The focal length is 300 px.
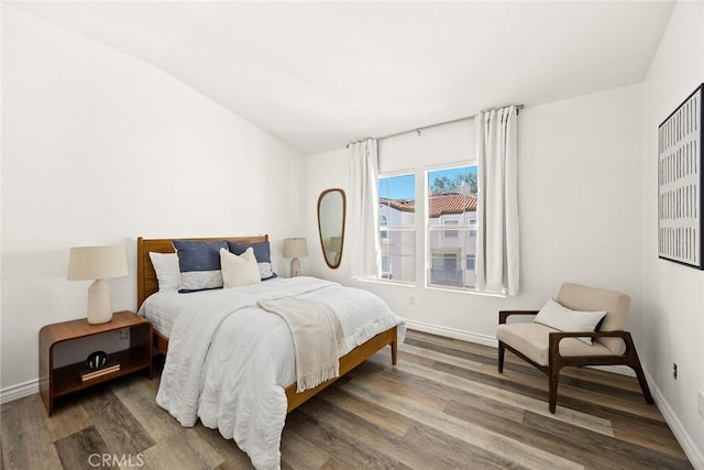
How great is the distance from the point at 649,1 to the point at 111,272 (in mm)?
4108

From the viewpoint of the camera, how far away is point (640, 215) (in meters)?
2.52

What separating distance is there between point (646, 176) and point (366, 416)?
9.56ft

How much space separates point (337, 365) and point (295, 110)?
9.53 ft

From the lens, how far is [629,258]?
101 inches

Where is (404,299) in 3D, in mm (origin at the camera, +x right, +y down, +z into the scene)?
(679, 844, 3863)

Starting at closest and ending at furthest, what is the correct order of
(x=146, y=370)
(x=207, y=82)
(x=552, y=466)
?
(x=552, y=466) < (x=146, y=370) < (x=207, y=82)

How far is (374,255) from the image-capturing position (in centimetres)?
407

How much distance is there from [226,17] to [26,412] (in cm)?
323

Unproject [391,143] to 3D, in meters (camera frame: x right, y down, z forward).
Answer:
(0.52, -1.22, 3.96)

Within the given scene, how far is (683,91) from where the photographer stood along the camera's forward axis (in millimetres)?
1759

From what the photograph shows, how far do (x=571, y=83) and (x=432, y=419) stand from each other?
2941 mm

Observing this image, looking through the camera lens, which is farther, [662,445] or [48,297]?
[48,297]

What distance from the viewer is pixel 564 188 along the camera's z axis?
281 centimetres

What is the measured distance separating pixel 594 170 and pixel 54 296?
4.77 metres

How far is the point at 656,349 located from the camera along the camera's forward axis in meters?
2.23

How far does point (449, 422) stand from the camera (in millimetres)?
1967

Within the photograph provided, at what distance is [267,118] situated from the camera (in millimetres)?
3863

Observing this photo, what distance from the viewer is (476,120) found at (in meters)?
3.17

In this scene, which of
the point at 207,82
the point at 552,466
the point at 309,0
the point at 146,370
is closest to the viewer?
the point at 552,466

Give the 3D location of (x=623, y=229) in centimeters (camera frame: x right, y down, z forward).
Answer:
(236, -5, 258)

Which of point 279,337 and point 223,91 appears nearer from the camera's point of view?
point 279,337

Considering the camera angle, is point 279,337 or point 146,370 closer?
point 279,337
